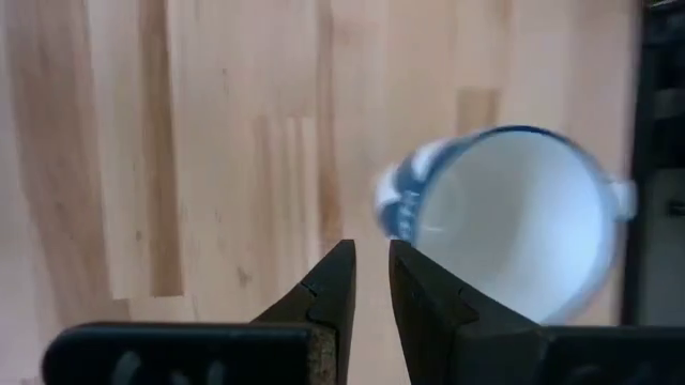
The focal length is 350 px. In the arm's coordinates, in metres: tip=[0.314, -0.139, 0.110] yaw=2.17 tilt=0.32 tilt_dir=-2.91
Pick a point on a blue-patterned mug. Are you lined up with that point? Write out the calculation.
Blue-patterned mug: at (538, 244)
Where the gripper would land: (340, 214)
Offset right in the picture ≈ 0.070 m
Offset up in the picture ≈ -0.003 m
Picture right, in the arm's axes = (cos(yaw), sin(yaw)) = (cos(2.17), sin(2.17)) = (-0.564, 0.826)
Picture up, in the arm's axes = (-sin(yaw), cos(yaw)) = (-0.826, -0.564)
Move = offset right × picture right + offset up × picture up = 0.070 × (-0.564, 0.826) + (-0.003) × (-0.826, -0.564) = (-0.037, 0.060) m
Goal = tip + move = (0.314, -0.139) + (-0.037, 0.060) = (0.277, -0.079) m
Length of the move = √((-0.037)² + 0.060²) = 0.070 m
Lined up (within 0.02 m)? 0.070 ≥ 0.02, so no
